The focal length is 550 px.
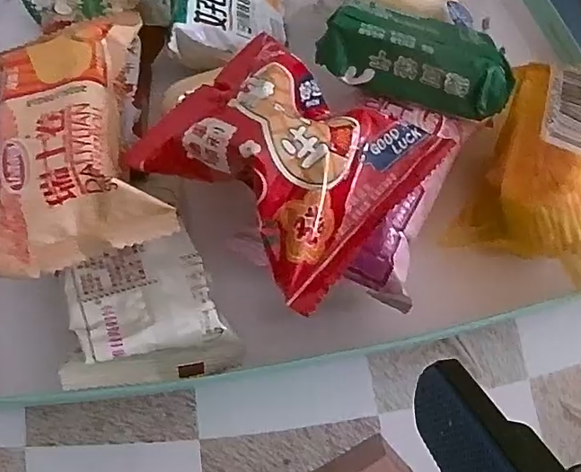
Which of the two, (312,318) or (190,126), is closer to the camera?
(190,126)

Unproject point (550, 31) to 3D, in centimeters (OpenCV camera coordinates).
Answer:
(14.3, -10.3, 25.8)

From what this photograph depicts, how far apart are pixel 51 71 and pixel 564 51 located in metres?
0.24

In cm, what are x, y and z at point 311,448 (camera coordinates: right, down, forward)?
(1.0, 7.8, 19.3)

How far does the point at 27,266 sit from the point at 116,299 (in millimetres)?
34

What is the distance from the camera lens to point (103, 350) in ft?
0.57

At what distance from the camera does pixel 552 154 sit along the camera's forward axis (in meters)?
0.19

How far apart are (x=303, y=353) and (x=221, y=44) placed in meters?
0.13

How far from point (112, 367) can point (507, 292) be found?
15.8 cm

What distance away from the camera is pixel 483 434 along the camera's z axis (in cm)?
8.5

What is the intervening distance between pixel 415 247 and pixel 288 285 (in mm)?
86

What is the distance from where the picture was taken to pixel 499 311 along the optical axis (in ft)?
0.71

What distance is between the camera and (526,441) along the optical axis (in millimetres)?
82

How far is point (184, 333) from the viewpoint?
18.6cm

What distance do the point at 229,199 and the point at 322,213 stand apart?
7.5 centimetres

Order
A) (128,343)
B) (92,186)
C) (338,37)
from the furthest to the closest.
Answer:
(338,37) > (128,343) > (92,186)

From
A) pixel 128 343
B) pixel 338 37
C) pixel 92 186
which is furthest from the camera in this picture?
pixel 338 37

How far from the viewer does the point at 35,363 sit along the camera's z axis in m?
0.19

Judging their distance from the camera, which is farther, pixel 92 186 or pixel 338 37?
pixel 338 37

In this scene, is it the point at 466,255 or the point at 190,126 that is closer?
the point at 190,126

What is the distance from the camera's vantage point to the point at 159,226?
0.538 feet

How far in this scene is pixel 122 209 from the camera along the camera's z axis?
16.1cm

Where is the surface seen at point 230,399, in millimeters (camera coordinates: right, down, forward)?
(-21, 61, 199)
